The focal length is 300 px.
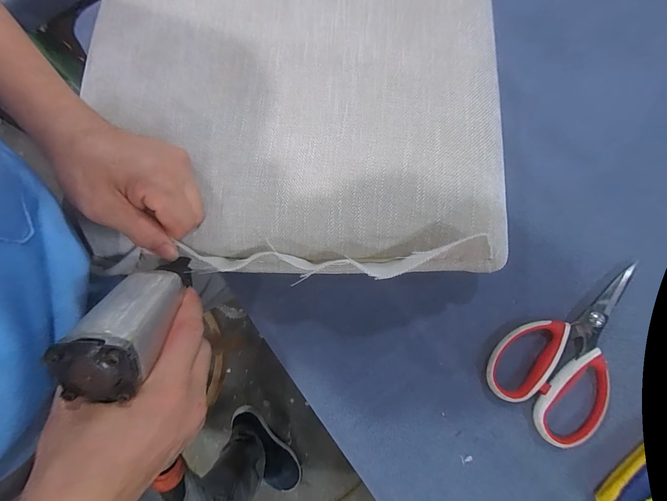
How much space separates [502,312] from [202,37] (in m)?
0.417

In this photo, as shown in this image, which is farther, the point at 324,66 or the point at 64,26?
the point at 64,26

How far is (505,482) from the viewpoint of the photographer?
0.880 ft

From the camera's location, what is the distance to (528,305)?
0.990 feet

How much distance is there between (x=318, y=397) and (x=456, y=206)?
0.730 feet

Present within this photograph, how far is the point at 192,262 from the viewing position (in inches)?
11.84

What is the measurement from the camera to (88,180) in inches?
8.87

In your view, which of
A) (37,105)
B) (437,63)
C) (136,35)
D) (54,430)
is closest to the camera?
(54,430)

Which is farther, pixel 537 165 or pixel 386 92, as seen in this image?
pixel 537 165

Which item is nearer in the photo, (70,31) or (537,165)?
(537,165)

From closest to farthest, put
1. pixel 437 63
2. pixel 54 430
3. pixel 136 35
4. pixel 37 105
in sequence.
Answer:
pixel 54 430
pixel 37 105
pixel 437 63
pixel 136 35

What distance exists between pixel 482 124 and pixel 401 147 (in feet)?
0.253

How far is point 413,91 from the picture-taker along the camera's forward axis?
282mm

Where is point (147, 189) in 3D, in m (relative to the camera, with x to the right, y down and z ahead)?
(-0.143, -0.047, 0.234)

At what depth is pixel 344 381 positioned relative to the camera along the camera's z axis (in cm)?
29.7

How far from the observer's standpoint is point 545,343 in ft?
0.952

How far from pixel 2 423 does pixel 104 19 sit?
39.7 cm

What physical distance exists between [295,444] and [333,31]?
1.023 metres

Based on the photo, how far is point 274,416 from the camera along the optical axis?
0.948 meters

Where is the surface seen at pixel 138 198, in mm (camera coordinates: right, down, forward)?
(-151, -40, 235)

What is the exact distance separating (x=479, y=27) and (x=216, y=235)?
322 mm

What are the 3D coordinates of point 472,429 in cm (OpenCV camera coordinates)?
(12.8, 16.5, 28.0)

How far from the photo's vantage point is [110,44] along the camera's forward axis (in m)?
0.321
